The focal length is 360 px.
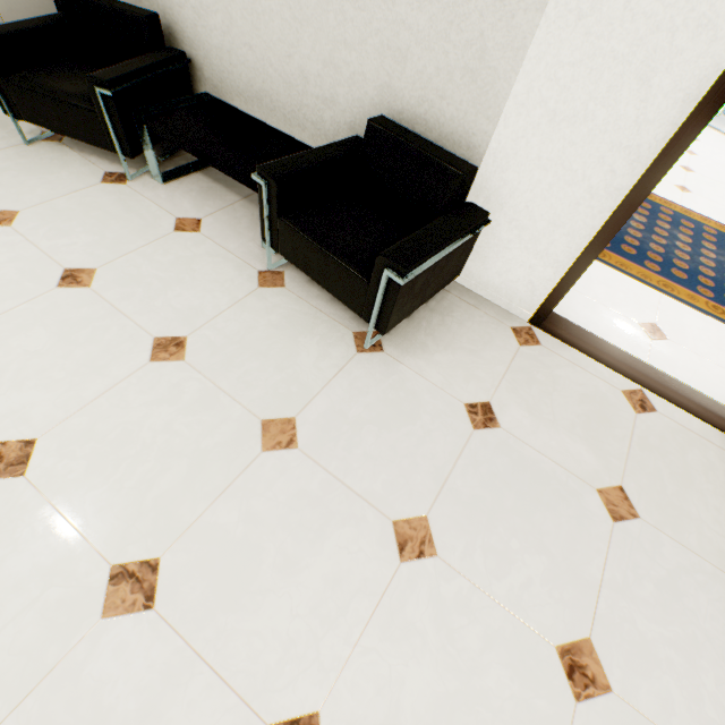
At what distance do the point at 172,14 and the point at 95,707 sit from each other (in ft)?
12.6

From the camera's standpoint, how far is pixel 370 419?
182 centimetres

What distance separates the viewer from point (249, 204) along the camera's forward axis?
8.89 ft

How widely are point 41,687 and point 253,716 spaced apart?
0.65 m

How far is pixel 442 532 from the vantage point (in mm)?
1559

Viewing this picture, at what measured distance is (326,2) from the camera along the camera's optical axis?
6.45 feet

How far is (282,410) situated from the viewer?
1.77 meters

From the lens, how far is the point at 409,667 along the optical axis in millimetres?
1274

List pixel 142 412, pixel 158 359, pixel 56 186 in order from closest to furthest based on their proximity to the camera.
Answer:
pixel 142 412 → pixel 158 359 → pixel 56 186

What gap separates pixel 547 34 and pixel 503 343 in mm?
1487

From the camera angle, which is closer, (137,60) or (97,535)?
(97,535)

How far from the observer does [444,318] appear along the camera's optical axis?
233cm

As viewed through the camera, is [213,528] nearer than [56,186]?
Yes

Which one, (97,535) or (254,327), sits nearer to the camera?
(97,535)

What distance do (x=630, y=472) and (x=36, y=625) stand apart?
8.44ft

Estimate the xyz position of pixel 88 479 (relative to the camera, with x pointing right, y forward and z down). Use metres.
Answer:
(-1.10, 1.46, 0.47)

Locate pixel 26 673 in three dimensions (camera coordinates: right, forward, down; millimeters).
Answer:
(-1033, 1115, 957)

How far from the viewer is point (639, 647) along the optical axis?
1.43 m

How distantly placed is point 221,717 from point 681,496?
2.23 m

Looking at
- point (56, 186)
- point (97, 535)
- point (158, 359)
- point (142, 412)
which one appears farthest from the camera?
point (56, 186)

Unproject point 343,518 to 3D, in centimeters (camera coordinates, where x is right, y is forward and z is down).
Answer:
(-8, 153, 66)

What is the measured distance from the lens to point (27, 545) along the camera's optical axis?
130 centimetres

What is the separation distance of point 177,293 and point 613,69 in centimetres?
234
